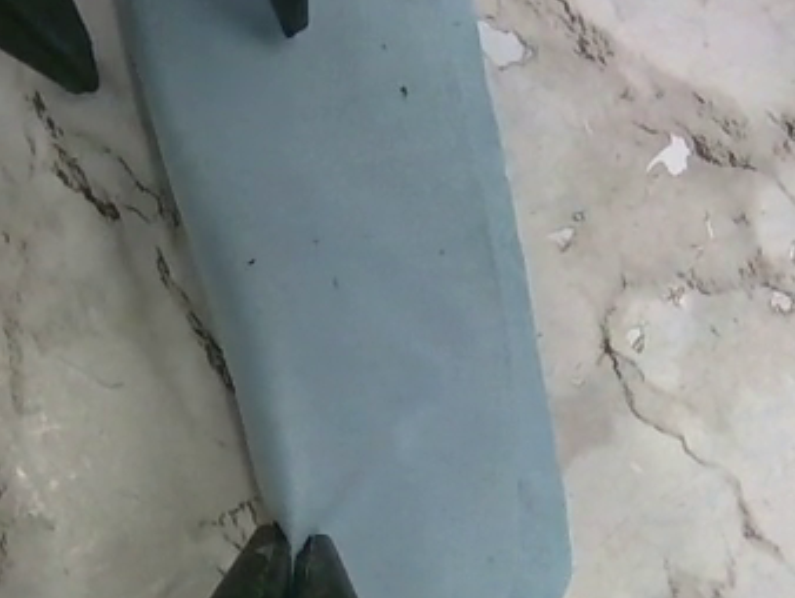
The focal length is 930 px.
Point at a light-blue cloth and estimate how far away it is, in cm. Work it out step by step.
Location: (332, 154)
Edge pixels: (209, 297), (516, 239)
Size in the image = sqrt((516 - 209)^2 + (297 - 239)^2) = 312 px
Actual size ≈ 6.0 cm
Distance from the camera = focal length * actual size / size in the image = 930 * 6.0 / 312 = 17.9 cm
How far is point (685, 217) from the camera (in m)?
0.179
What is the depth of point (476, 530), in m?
0.170
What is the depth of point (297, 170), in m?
0.174
